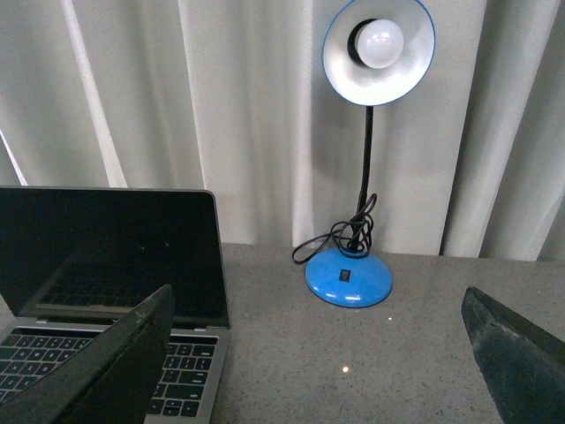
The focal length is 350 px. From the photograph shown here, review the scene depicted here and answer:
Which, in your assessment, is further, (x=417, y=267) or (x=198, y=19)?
(x=417, y=267)

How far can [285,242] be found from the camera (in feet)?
2.231

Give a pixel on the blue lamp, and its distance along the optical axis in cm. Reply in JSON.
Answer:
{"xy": [348, 276], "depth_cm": 53.6}

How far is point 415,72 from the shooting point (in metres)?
0.378

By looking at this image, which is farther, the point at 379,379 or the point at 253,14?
the point at 253,14

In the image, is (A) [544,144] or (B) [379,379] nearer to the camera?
(B) [379,379]

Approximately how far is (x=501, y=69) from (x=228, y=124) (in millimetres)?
398

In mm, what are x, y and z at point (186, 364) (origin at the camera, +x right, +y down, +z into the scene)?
(-117, 179, 424)

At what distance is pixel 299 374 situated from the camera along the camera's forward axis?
1.387 feet

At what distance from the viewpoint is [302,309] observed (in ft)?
1.698

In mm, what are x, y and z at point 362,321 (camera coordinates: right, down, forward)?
(113, 148, 498)

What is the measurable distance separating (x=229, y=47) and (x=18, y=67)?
345 mm

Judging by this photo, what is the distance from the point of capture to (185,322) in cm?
47.5

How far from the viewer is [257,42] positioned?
19.93 inches

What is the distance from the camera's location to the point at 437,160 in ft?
1.784

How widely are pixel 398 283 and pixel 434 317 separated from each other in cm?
8.2

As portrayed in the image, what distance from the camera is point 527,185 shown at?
0.567m

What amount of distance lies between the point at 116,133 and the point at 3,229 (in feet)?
0.747
